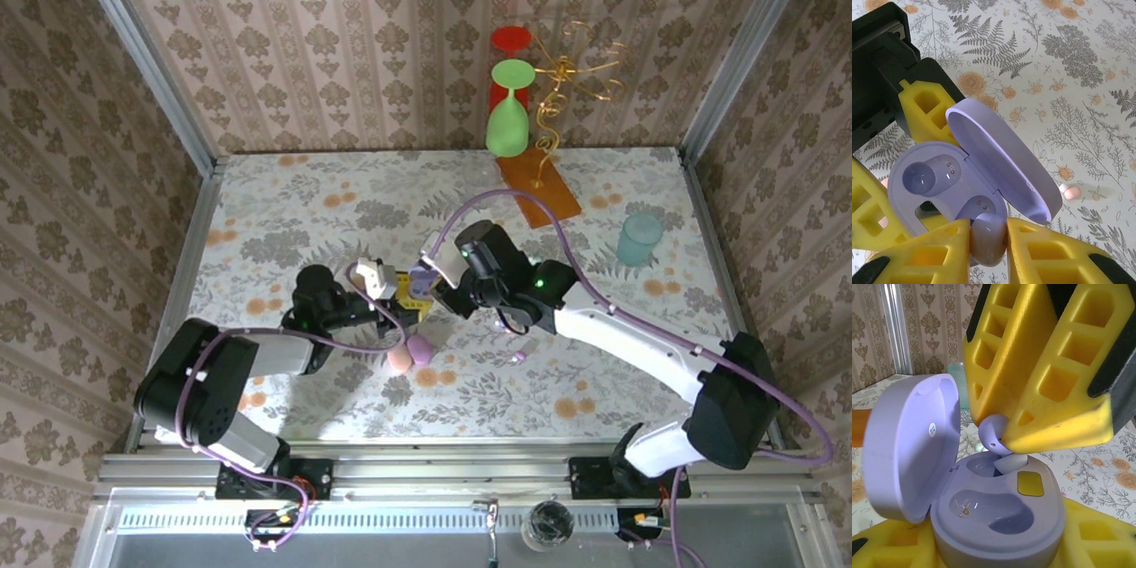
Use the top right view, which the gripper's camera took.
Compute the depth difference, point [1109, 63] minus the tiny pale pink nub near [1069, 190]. 10.2 centimetres.
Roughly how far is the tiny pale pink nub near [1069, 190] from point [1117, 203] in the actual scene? 7.2 centimetres.
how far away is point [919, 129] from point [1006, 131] 5.9 centimetres.
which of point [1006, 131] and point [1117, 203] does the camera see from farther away Point [1117, 203].
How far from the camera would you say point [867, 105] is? 12.9 centimetres.
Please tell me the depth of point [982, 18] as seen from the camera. 39.2 centimetres.
